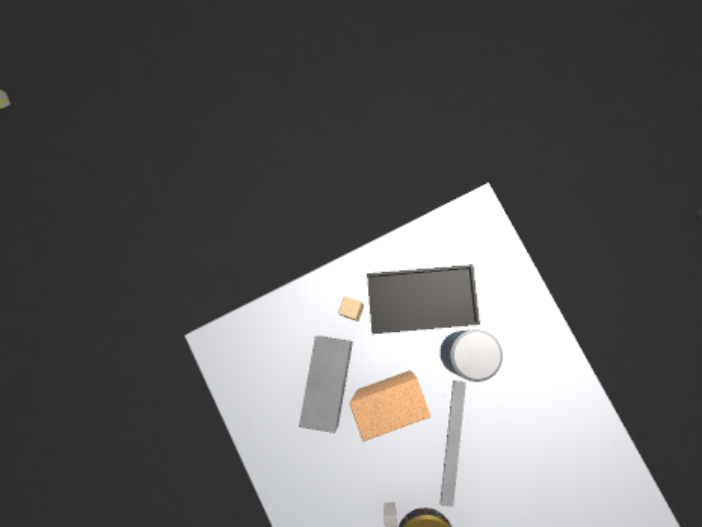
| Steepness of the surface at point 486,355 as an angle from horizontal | 0° |
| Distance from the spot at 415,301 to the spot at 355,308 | 11.4cm |
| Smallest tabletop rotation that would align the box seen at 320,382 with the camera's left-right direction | 80° |
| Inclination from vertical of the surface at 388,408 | 90° |
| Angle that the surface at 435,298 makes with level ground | 0° |
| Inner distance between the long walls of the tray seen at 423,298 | 8.3cm |
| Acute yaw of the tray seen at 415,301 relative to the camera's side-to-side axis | 4° |
